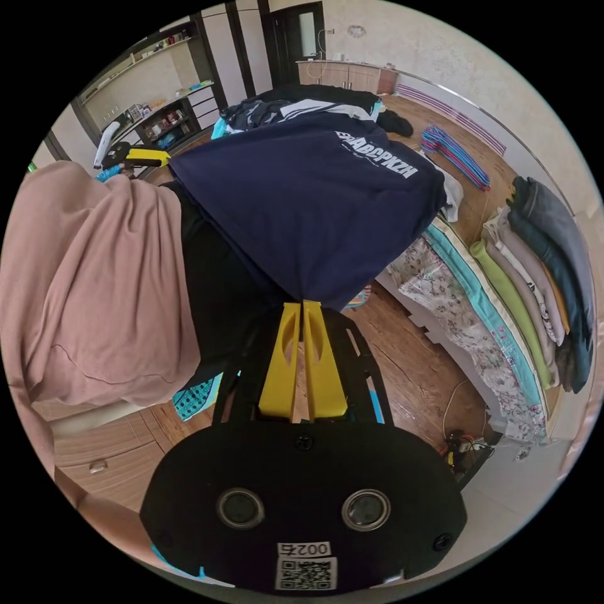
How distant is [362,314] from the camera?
905 millimetres

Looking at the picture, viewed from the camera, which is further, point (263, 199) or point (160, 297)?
point (263, 199)

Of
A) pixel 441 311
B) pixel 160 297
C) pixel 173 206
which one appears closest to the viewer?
pixel 160 297

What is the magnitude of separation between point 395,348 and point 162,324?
0.968 m

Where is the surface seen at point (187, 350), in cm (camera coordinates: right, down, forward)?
(-14.1, 5.7, 18.0)

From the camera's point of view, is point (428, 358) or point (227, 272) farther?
point (428, 358)

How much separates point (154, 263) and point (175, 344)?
97mm

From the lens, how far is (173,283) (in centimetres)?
16.9

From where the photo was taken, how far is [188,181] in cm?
27.1

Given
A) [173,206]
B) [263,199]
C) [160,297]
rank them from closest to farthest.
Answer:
[160,297]
[173,206]
[263,199]

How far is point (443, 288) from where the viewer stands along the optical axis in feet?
1.458

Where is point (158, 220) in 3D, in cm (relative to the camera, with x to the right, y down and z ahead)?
(-19.2, -11.0, 16.7)

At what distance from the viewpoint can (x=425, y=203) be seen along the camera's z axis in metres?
0.337

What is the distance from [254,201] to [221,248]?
0.402 ft

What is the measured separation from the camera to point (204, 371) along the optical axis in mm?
217

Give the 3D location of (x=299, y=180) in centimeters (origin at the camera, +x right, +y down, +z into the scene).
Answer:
(-1.0, -25.5, 31.0)

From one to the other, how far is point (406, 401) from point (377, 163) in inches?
41.75

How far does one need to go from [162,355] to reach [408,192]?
57.4 cm

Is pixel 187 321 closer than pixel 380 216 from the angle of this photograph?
Yes

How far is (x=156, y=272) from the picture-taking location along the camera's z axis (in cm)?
15.6

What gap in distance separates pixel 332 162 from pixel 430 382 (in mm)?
1113

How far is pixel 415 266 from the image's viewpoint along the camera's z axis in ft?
1.623

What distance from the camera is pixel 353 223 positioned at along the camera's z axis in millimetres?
293
